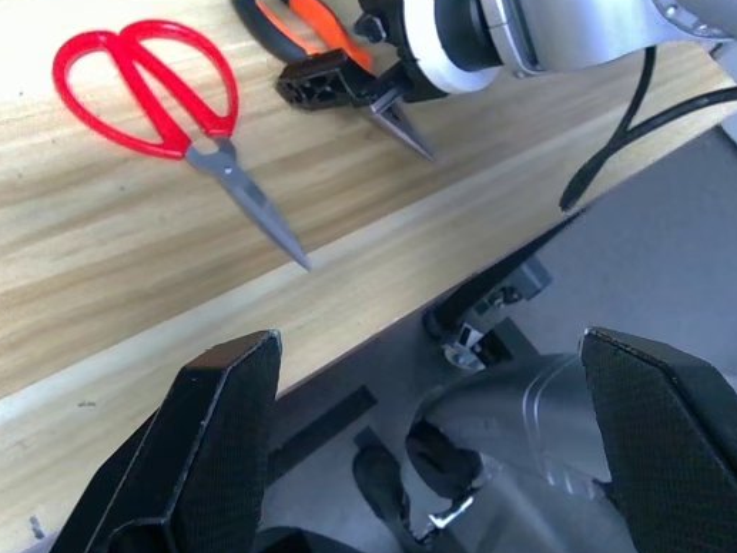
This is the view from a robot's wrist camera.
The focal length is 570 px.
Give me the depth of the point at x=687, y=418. 0.069 m
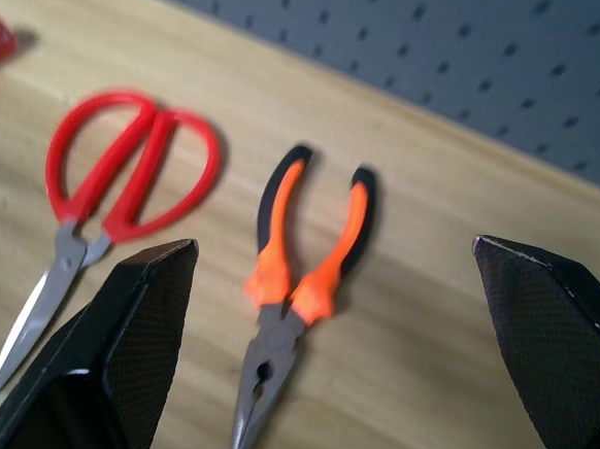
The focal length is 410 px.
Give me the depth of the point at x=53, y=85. 0.245 m
